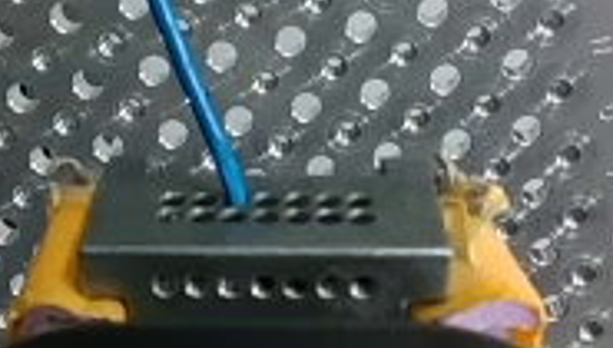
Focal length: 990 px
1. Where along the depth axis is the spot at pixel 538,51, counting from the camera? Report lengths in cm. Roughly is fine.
31 cm or so.
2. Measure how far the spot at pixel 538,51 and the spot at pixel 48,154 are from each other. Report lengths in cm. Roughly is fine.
Somewhere around 15 cm.
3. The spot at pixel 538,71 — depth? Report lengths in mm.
Around 308 mm.
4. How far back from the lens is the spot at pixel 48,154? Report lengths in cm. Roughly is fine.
30 cm, roughly.
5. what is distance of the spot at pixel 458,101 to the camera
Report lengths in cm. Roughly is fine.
I'd say 31 cm.
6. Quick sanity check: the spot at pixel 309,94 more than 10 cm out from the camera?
Yes.
